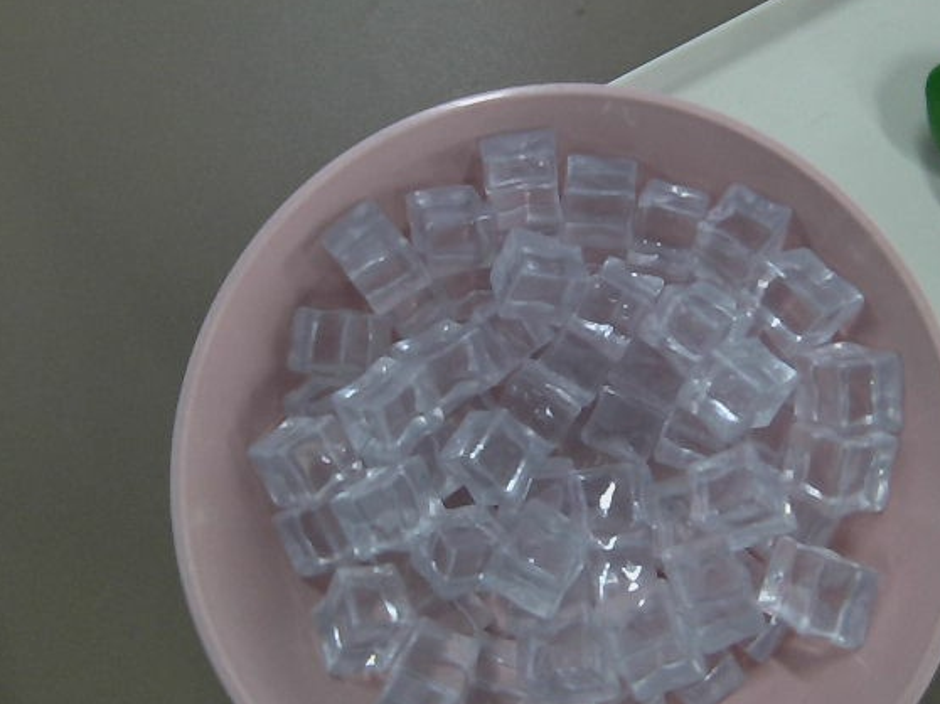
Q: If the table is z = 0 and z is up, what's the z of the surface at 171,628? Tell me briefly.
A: The surface at 171,628 is 0.000 m above the table.
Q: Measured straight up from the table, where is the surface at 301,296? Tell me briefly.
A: Relative to the table, the height of the surface at 301,296 is 0.074 m.
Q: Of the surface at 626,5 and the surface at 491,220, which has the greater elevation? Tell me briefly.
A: The one that's higher is the surface at 491,220.
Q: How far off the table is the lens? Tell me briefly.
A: The lens's height over the table is 0.294 m.
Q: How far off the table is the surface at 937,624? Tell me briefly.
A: The surface at 937,624 is 0.092 m above the table.
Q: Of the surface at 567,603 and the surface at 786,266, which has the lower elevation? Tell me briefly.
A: The one that's lower is the surface at 567,603.
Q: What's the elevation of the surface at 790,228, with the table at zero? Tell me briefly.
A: The surface at 790,228 is 0.079 m above the table.
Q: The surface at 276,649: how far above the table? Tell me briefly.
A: Measured up from the table, the surface at 276,649 is at 0.072 m.
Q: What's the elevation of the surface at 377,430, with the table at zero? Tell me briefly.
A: Measured up from the table, the surface at 377,430 is at 0.068 m.
